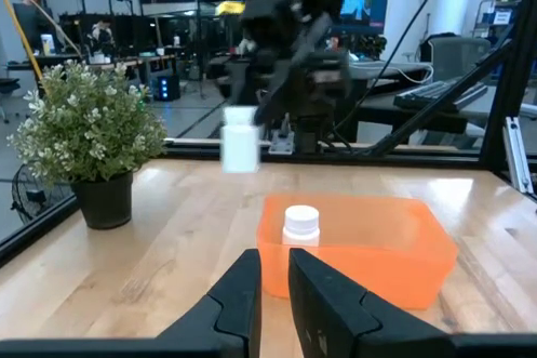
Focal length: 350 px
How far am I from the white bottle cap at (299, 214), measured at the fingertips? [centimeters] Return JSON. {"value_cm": 26.0}
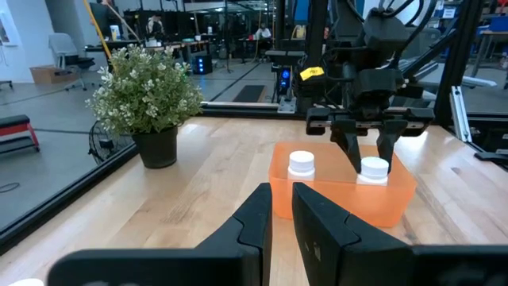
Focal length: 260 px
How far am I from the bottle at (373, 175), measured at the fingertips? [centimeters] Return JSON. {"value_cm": 27.1}
